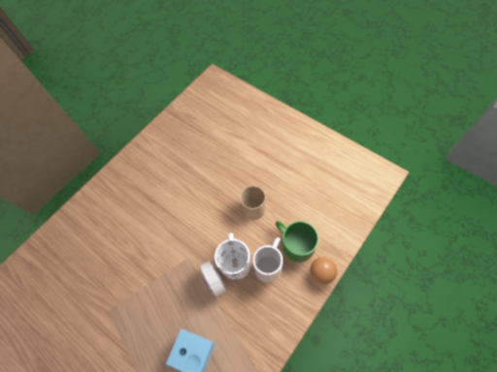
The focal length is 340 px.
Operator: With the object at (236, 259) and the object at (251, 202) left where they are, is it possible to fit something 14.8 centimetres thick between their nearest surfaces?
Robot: No.
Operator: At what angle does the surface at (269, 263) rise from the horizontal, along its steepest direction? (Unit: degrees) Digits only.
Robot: 1
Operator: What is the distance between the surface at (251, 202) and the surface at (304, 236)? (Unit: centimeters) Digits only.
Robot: 17.4
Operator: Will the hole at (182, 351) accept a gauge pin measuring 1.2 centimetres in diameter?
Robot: Yes.
